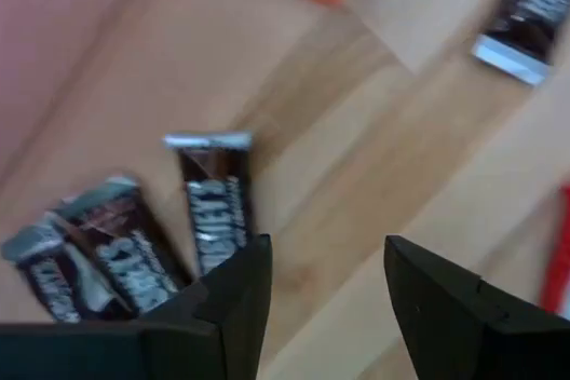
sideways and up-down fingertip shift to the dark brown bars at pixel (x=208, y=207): left: 1.8 in; up: 0.0 in
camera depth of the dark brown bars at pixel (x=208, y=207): 5.5 in
